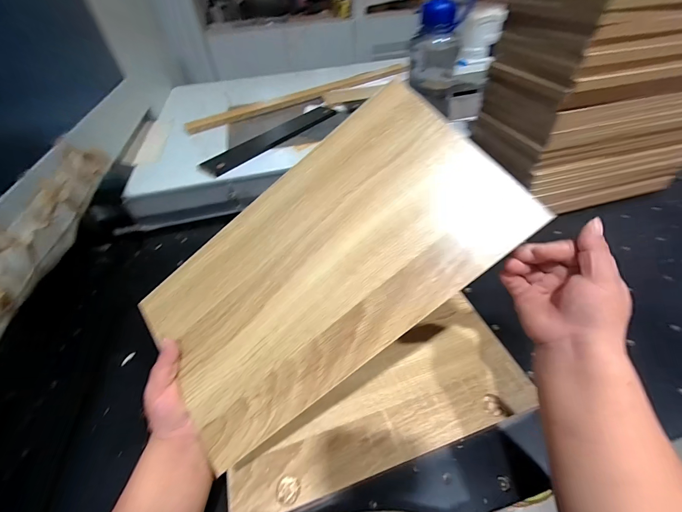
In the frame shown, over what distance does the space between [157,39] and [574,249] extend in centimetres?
149.7

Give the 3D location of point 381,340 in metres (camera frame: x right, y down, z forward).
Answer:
(0.035, 0.072, 0.253)

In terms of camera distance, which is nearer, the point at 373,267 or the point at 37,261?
the point at 373,267

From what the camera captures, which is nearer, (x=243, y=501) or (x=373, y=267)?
(x=373, y=267)

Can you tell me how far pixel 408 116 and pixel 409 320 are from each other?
0.191m

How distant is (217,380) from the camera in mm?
287

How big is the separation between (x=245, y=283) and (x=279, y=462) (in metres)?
0.202

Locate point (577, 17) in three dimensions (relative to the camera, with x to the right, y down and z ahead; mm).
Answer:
(316, -319, 394)

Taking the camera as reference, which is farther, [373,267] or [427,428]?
[427,428]

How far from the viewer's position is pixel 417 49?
0.556m

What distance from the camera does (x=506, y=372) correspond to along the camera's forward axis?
37.1 cm

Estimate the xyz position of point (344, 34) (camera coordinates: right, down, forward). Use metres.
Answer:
(0.025, -1.546, 2.059)

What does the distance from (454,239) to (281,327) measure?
0.175 meters

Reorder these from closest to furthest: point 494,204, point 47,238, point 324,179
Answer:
point 494,204 → point 324,179 → point 47,238

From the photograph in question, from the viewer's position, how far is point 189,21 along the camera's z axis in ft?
5.266

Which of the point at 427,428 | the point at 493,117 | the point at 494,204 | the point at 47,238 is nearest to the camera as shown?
the point at 494,204

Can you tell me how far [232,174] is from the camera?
1.999 feet

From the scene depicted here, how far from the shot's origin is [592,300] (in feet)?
0.796

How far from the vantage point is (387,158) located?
282 millimetres

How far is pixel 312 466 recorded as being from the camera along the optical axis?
1.036ft

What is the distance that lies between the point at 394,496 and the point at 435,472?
5.3 cm

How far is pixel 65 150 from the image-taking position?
44.9 centimetres

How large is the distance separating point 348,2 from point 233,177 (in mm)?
2170
